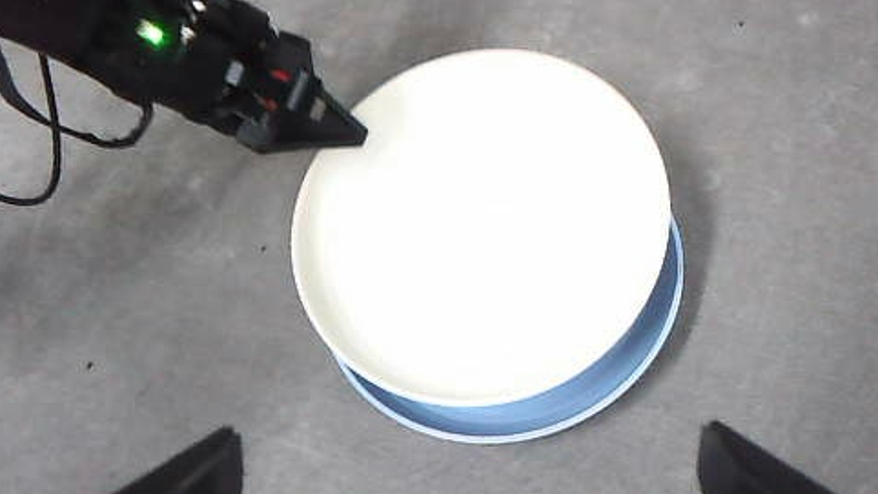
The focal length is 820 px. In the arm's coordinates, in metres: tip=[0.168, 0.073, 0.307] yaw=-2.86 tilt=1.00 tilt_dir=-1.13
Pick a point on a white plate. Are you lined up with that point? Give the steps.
White plate: pixel (478, 223)
Spot straight below the gripper: below the picture
Error right in the picture ~ -0.051 m
Error up in the picture ~ 0.213 m
Picture right, in the arm's axes = (cos(yaw), sin(yaw)) = (cos(-2.86), sin(-2.86)) = (-0.961, -0.278)
Picture up, in the arm's axes = (-sin(yaw), cos(yaw)) = (0.278, -0.961)
Move = error right * picture right + error up * picture up = -0.051 * (-0.961, -0.278) + 0.213 * (0.278, -0.961) = (0.108, -0.191) m
New position = tip + move = (0.168, 0.073) + (0.108, -0.191) = (0.276, -0.118) m
Length of the move = sqrt(0.108**2 + (-0.191)**2) = 0.219 m
Lined up (within 0.02 m)? 0.219 >= 0.02, so no
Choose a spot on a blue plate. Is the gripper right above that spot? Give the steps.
Blue plate: pixel (592, 394)
Spot straight below the gripper: below the picture
Error right in the picture ~ -0.001 m
Error up in the picture ~ 0.130 m
Picture right, in the arm's axes = (cos(yaw), sin(yaw)) = (cos(-2.86), sin(-2.86)) = (-0.961, -0.278)
Picture up, in the arm's axes = (-sin(yaw), cos(yaw)) = (0.278, -0.961)
Move = error right * picture right + error up * picture up = -0.001 * (-0.961, -0.278) + 0.130 * (0.278, -0.961) = (0.037, -0.125) m
New position = tip + move = (0.168, 0.073) + (0.037, -0.125) = (0.205, -0.052) m
Length of the move = sqrt(0.037**2 + (-0.125)**2) = 0.130 m
Lined up (within 0.02 m)? 0.130 >= 0.02, so no
